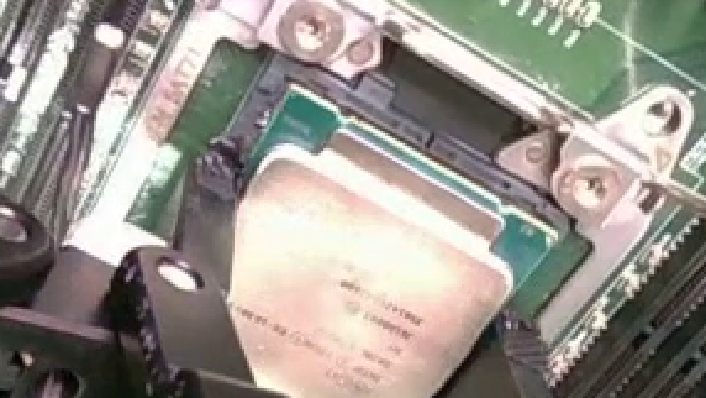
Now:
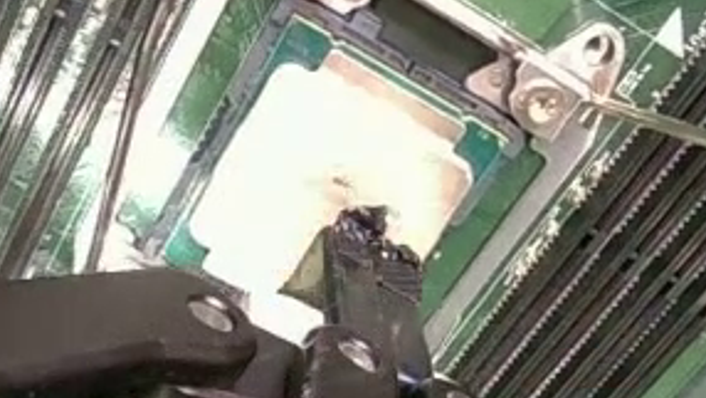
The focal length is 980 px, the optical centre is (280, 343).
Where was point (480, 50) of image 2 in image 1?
[516, 123]
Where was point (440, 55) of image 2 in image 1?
[466, 125]
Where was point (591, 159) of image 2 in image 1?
[648, 243]
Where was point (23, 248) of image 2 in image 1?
out of view
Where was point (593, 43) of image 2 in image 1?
[655, 110]
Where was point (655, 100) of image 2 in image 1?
out of view
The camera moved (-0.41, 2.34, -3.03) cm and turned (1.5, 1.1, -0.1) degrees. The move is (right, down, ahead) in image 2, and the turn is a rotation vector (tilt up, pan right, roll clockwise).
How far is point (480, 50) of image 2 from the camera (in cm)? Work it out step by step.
In image 1: (516, 123)
Lens distortion: small
Without the rotation = (516, 123) rotated by (-1.5, -1.1, 0.1) degrees = (495, 151)
Disparity in y = 151 - 50 = 101 px
Pixels from centre = 151 - 343 = -192 px
Depth = (focal length · move down - pixels from centre · move ahead) / disparity = (980 · 2.34 - (-192) · (-3.03)) / 101 = (2293.2 - 581.76) / 101 = 1711.44 / 101 = 16.9 cm
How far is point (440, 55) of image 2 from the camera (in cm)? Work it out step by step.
In image 1: (466, 125)
Lens distortion: small
Without the rotation = (466, 125) rotated by (-1.5, -1.1, 0.1) degrees = (446, 153)
Disparity in y = 153 - 55 = 98 px
Pixels from centre = 153 - 343 = -190 px
Depth = (focal length · move down - pixels from centre · move ahead) / disparity = (980 · 2.34 - (-190) · (-3.03)) / 98 = (2293.2 - 575.7) / 98 = 1717.5 / 98 = 17.5 cm
